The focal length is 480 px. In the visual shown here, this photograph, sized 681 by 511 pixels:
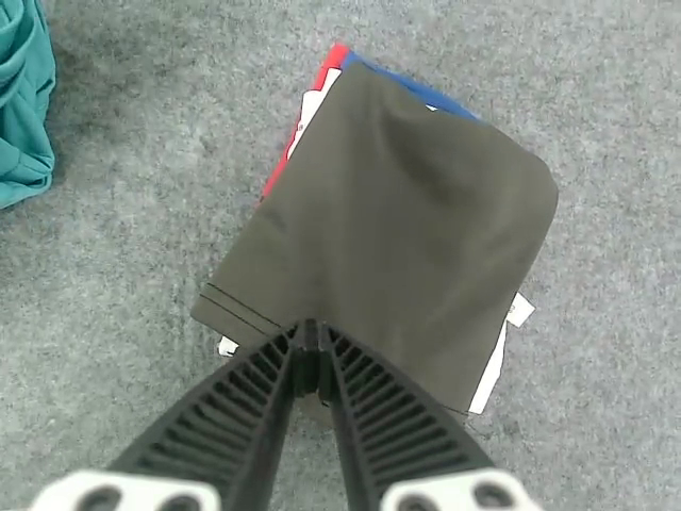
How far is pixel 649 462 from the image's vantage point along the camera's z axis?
36.8 centimetres

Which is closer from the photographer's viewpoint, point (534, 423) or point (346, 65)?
point (346, 65)

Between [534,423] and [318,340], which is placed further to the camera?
[534,423]

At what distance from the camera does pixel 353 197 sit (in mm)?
252

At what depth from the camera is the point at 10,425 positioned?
25.3 cm

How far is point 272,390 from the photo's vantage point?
10.5 cm

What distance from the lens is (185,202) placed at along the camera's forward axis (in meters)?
0.286

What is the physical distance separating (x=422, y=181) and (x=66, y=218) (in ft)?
0.651

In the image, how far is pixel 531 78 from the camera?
14.05 inches

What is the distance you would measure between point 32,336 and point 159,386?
0.235 feet

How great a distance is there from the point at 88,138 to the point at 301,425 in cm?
20.7

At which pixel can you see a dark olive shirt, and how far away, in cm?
[404,223], 25.3 cm

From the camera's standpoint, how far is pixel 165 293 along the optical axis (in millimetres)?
280

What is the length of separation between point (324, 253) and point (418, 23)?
0.190m

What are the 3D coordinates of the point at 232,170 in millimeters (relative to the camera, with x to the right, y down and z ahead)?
(-72, -52, 293)

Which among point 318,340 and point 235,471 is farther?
point 318,340

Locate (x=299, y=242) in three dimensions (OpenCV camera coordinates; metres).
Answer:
(-0.027, -0.007, 0.250)

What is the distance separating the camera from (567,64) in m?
0.366
